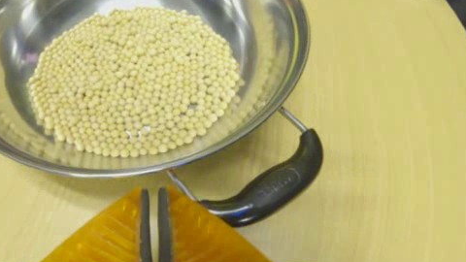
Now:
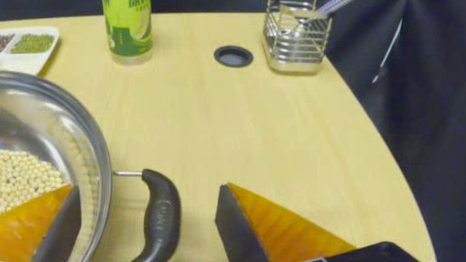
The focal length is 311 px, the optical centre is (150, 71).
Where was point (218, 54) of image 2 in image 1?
out of view
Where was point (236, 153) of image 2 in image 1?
[378, 35]
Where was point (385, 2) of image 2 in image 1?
out of view
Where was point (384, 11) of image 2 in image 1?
out of view
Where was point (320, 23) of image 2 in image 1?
out of view
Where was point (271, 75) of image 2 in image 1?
out of view
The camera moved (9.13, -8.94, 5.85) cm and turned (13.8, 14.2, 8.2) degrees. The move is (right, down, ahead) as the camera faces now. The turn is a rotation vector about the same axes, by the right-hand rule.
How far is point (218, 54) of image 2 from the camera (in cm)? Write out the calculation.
Match in image 1: out of view, so can't triangulate
Depth ≈ 42.3 cm
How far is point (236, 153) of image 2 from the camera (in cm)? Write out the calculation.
Match in image 1: (378, 35)
Lens distortion: too large to triangulate
Depth ≈ 27.5 cm
